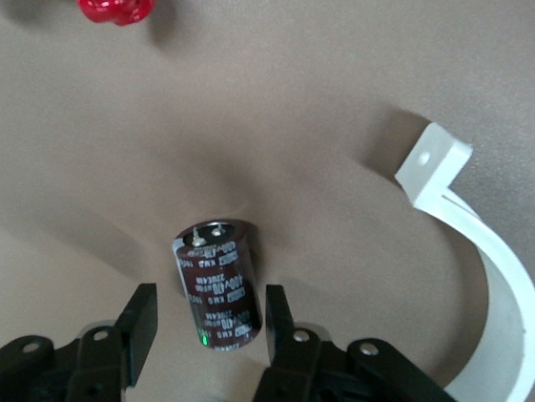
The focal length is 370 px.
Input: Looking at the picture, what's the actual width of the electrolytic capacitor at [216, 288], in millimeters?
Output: 29 millimeters
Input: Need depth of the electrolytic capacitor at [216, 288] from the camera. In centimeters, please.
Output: 14.2 centimeters
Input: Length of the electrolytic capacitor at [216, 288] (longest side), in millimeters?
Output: 53 millimeters
